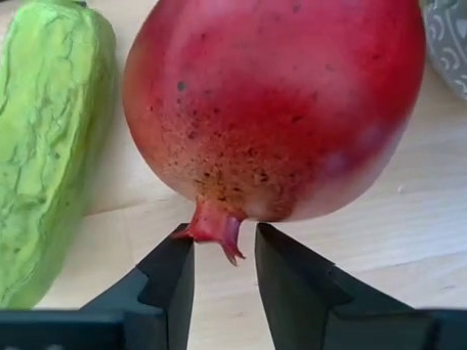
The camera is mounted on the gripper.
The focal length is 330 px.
The sideways direction that takes the gripper toward the wrinkled green gourd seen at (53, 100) is left.
The horizontal direction the wrinkled green gourd must move in the image to reach the red pomegranate is right.
toward the wrinkled green gourd, the camera-relative depth direction for the red pomegranate: farther
